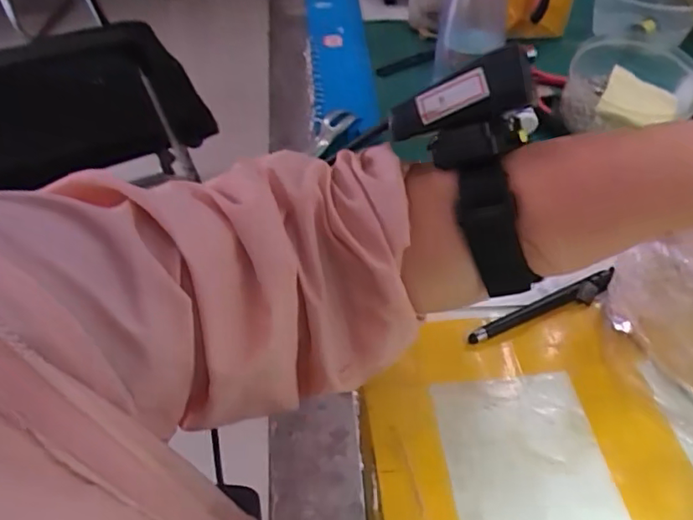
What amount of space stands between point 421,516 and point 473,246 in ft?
0.48

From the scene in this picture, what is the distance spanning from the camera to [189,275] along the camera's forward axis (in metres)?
0.26

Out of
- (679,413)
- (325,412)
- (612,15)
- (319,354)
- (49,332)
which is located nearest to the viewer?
(49,332)

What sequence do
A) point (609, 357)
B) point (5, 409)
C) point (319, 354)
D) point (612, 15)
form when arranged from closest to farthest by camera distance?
point (5, 409)
point (319, 354)
point (609, 357)
point (612, 15)

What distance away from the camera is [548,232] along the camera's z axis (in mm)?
263

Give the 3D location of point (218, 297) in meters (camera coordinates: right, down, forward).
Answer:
(-0.057, 0.017, 0.261)

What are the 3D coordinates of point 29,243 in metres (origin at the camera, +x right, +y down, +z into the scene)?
(-0.120, -0.006, 0.227)

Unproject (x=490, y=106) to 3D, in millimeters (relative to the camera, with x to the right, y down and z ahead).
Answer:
(64, -68, 255)

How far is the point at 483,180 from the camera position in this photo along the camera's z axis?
0.27m

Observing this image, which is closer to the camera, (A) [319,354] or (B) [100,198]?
(B) [100,198]

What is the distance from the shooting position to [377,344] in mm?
295

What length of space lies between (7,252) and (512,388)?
276 mm

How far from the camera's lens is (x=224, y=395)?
0.28 m

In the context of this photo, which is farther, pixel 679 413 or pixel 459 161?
pixel 679 413

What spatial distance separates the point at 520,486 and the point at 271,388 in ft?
0.49

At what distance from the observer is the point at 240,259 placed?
0.27 m

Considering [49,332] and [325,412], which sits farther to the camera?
[325,412]

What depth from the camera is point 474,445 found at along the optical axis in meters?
0.33

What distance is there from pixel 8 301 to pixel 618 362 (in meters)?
0.34

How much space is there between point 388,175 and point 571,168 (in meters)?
0.09

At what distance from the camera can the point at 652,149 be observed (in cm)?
23.1

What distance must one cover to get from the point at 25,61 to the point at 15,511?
1.69 meters

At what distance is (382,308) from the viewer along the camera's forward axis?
0.28 m
